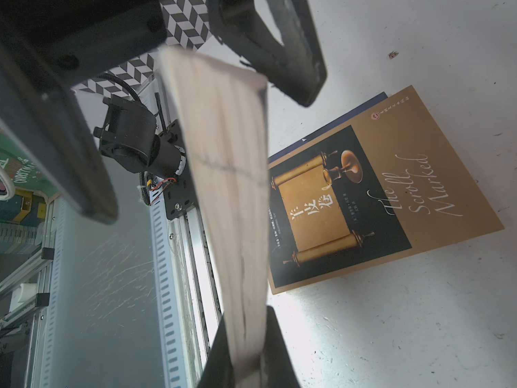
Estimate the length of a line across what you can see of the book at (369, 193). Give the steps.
True size ≈ 17.0 cm
Edges: (347, 114), (388, 261)
Size in pixels = √((388 - 347)² + (261 - 114)²) = 153 px
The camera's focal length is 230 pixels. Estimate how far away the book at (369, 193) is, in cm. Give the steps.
Depth = focal length × true size / size in pixels = 230 × 17.0 / 153 = 25.6 cm
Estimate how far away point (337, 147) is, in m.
0.289
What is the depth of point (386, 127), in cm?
26.8
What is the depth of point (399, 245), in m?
0.227
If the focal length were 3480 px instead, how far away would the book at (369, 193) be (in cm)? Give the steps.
Depth = focal length × true size / size in pixels = 3480 × 17.0 / 153 = 386.7 cm
